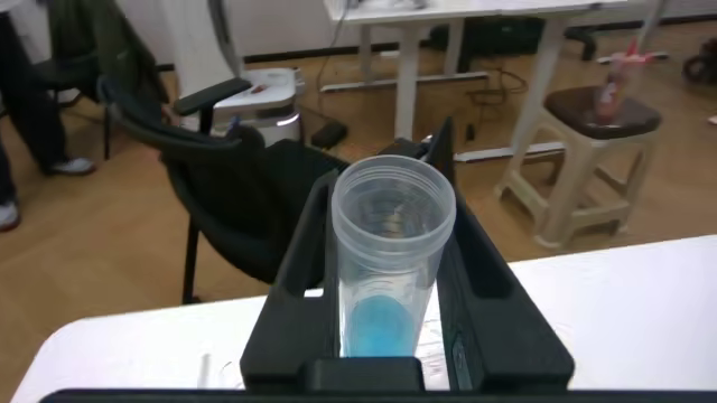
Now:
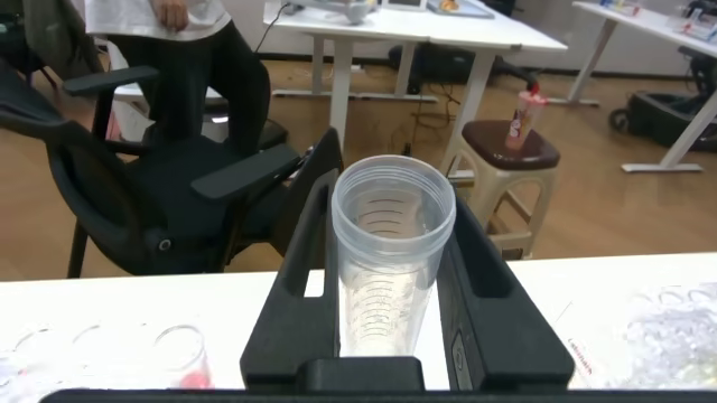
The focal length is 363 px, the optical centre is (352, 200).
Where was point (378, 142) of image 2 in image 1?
[434, 127]
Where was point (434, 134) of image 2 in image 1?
[495, 112]
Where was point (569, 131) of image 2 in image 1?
[640, 89]
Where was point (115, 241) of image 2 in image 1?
[255, 251]
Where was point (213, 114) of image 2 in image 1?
[277, 118]
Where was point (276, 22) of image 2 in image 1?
[345, 18]
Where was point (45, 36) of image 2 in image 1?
[116, 64]
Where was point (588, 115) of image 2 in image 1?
[657, 69]
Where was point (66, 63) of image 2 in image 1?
[136, 88]
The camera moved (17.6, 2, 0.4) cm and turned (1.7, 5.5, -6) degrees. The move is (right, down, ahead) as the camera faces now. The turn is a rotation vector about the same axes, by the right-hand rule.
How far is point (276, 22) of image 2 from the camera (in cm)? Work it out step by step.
Match in image 1: (345, 18)
Lens distortion: small
Without the rotation = (345, 18) rotated by (-1.7, -5.5, 6) degrees = (329, 29)
Disparity in x = 329 - 276 = 53 px
Pixels from centre = 329 - 352 = -23 px
Depth = (focal length · move right - pixels from centre · move ahead) / disparity = (363 · 17.6 - (-23) · 0.4) / 53 = (6388.8 - (-9.2)) / 53 = 6398 / 53 = 120.7 cm
